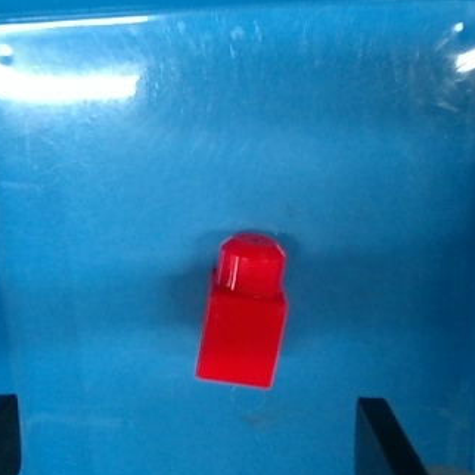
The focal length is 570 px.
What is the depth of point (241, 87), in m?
0.234
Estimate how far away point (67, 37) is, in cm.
22.9
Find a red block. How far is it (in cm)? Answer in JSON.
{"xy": [242, 334], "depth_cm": 22.6}
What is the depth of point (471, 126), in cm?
23.7
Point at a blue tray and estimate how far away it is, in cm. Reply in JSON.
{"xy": [363, 92], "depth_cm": 23.4}
